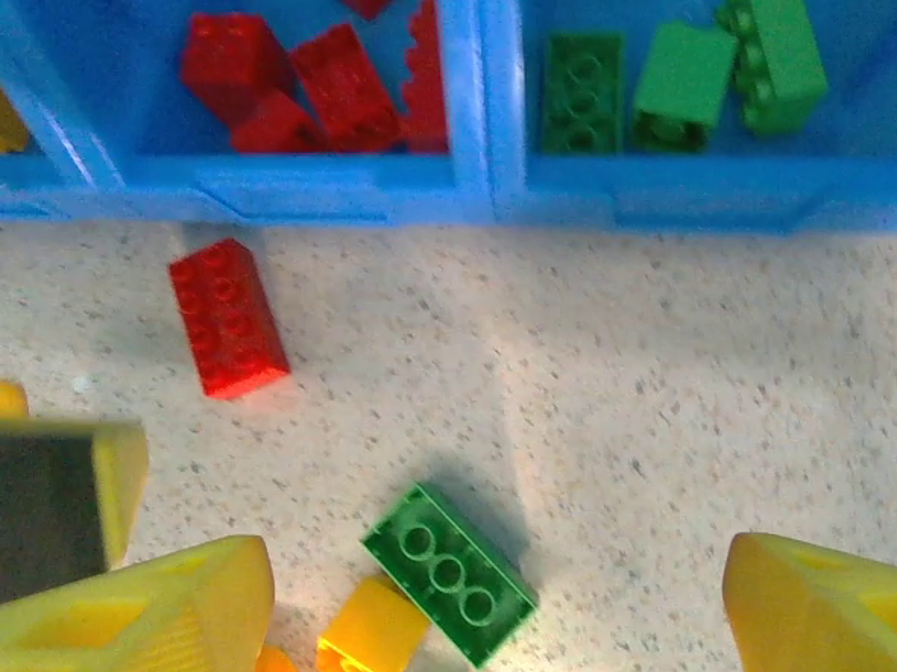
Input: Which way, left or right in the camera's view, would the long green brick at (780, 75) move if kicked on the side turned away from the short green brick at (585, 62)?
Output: left
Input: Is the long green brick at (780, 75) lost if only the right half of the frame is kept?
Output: no
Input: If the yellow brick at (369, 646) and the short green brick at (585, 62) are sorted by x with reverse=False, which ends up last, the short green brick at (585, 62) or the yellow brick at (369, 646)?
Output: the short green brick
